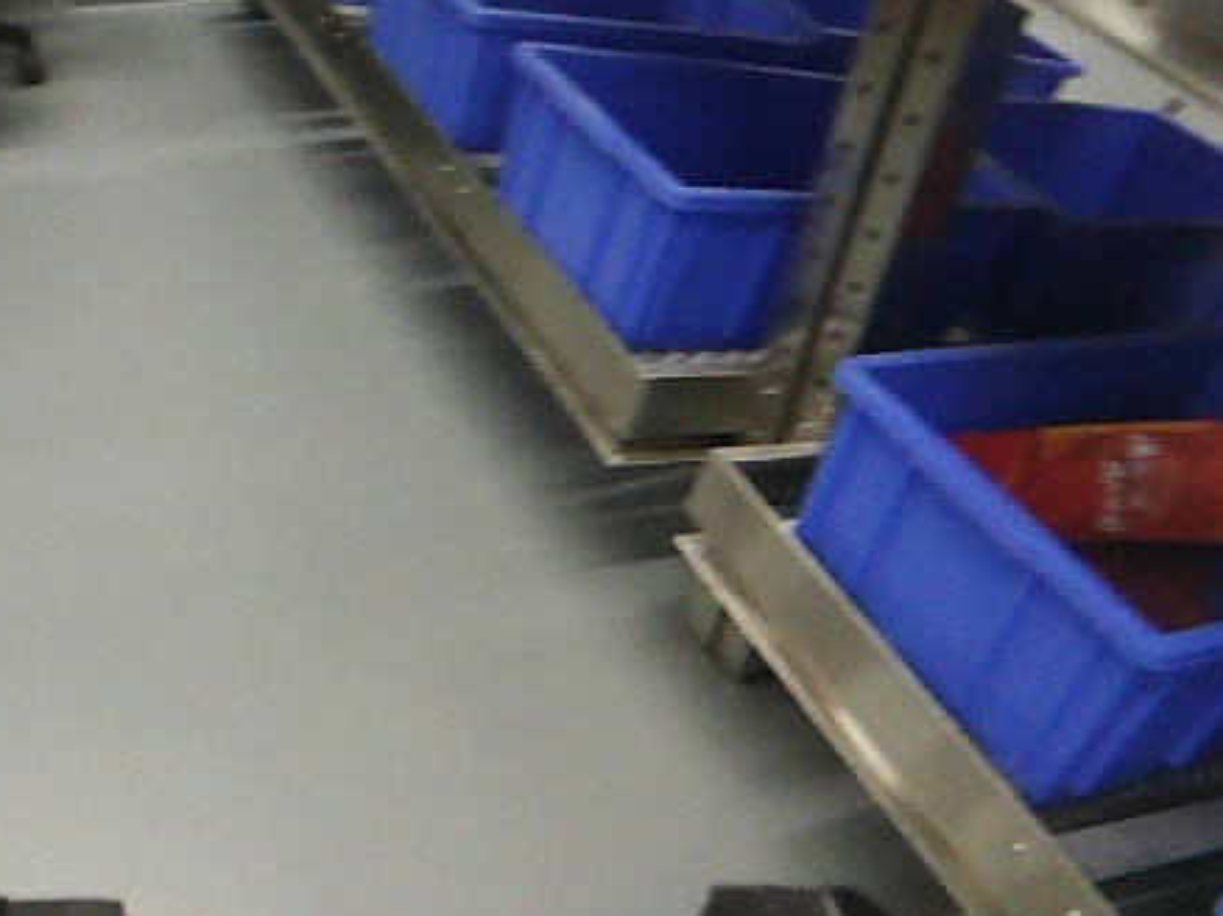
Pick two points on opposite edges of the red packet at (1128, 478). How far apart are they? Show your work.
Real span ≈ 10.1 cm
Opposite edges: (1128, 423), (1128, 540)
Apparent span = 540 - 423 = 117 px
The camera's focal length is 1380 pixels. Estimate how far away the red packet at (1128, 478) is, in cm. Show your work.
Depth = focal length · real span / apparent span = 1380 · 10.1 / 117 = 119.1 cm
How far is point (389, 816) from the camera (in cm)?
138.0
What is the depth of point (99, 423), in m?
1.849
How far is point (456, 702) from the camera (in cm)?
150.8
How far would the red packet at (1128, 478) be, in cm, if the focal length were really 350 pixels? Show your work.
Depth = focal length · real span / apparent span = 350 · 10.1 / 117 = 30.2 cm
